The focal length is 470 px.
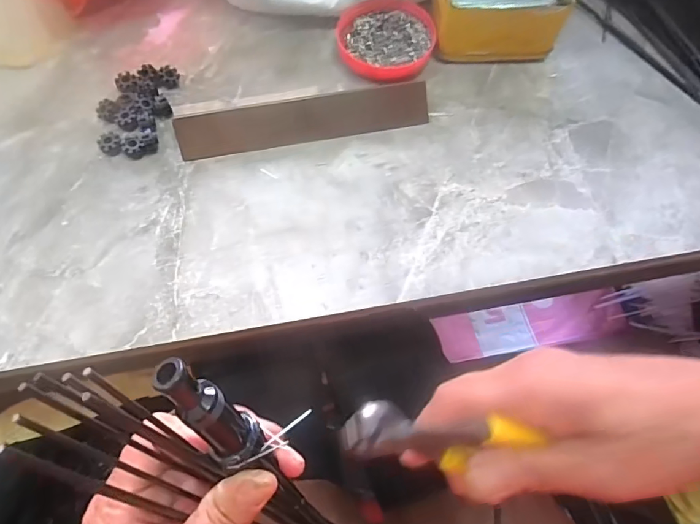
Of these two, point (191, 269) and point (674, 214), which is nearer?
point (191, 269)

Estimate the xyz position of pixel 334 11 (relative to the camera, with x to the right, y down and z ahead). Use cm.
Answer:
(-1.5, -24.0, 43.8)

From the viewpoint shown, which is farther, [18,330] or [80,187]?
[80,187]

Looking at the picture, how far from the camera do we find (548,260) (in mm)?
371

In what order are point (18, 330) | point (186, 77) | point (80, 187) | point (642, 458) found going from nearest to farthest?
point (642, 458)
point (18, 330)
point (80, 187)
point (186, 77)

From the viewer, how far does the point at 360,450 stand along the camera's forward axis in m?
0.218

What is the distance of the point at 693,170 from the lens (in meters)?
0.409

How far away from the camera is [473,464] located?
233mm

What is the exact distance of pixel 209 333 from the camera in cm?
34.0

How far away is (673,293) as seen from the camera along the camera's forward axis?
33.56 inches

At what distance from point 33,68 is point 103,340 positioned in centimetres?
28.4

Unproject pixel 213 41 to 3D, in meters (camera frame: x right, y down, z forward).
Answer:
(-0.136, -0.219, 0.448)

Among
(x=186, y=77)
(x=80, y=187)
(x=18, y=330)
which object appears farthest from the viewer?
(x=186, y=77)

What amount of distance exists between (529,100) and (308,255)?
252 millimetres

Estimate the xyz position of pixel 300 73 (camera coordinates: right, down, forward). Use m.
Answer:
(-0.047, -0.179, 0.434)

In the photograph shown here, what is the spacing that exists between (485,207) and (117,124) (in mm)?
324

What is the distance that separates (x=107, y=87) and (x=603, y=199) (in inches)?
17.60

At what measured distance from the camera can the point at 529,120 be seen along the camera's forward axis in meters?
0.424

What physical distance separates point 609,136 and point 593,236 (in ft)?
0.358

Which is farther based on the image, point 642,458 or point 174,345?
point 174,345

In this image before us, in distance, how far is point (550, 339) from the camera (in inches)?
45.93

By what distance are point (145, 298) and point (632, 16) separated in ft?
1.765

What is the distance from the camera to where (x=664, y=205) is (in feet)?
1.294
